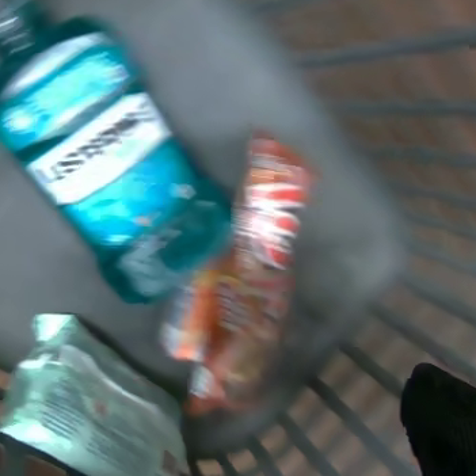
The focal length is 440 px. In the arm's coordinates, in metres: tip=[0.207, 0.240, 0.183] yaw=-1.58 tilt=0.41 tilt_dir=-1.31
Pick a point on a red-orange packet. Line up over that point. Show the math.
Red-orange packet: at (248, 271)
Spot straight below the gripper: (80, 215)
Error right in the picture ≈ 0.086 m
Error up in the picture ≈ -0.038 m
Picture right, in the arm's axes = (cos(yaw), sin(yaw)) = (cos(-1.58), sin(-1.58)) = (-0.009, -1.000)
Picture up, in the arm's axes = (-sin(yaw), cos(yaw)) = (1.000, -0.009)
Move = error right × picture right + error up × picture up = 0.086 × (-0.009, -1.000) + (-0.038) × (1.000, -0.009) = (-0.039, -0.086) m
New position = tip + move = (0.207, 0.240) + (-0.039, -0.086) = (0.168, 0.154) m
Length of the move = √((-0.039)² + (-0.086)²) = 0.094 m
Lined up already (within 0.02 m)? 0.094 ≥ 0.02, so no
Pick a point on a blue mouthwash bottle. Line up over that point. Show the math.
Blue mouthwash bottle: at (98, 164)
Spot straight below the gripper: (80, 215)
Error right in the picture ≈ 0.010 m
Error up in the picture ≈ 0.024 m
Picture right, in the arm's axes = (cos(yaw), sin(yaw)) = (cos(-1.58), sin(-1.58)) = (-0.009, -1.000)
Picture up, in the arm's axes = (-sin(yaw), cos(yaw)) = (1.000, -0.009)
Move = error right × picture right + error up × picture up = 0.010 × (-0.009, -1.000) + 0.024 × (1.000, -0.009) = (0.024, -0.010) m
New position = tip + move = (0.207, 0.240) + (0.024, -0.010) = (0.231, 0.230) m
Length of the move = √(0.024² + (-0.010)²) = 0.026 m
Lined up already (within 0.02 m)? 0.026 ≥ 0.02, so no
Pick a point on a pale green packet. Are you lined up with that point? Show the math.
Pale green packet: at (86, 408)
Spot straight below the gripper: (80, 215)
Error right in the picture ≈ -0.008 m
Error up in the picture ≈ -0.093 m
Picture right, in the arm's axes = (cos(yaw), sin(yaw)) = (cos(-1.58), sin(-1.58)) = (-0.009, -1.000)
Picture up, in the arm's axes = (-sin(yaw), cos(yaw)) = (1.000, -0.009)
Move = error right × picture right + error up × picture up = -0.008 × (-0.009, -1.000) + (-0.093) × (1.000, -0.009) = (-0.093, 0.009) m
New position = tip + move = (0.207, 0.240) + (-0.093, 0.009) = (0.114, 0.249) m
Length of the move = √((-0.093)² + 0.009²) = 0.093 m
Lined up (within 0.02 m)? 0.093 ≥ 0.02, so no
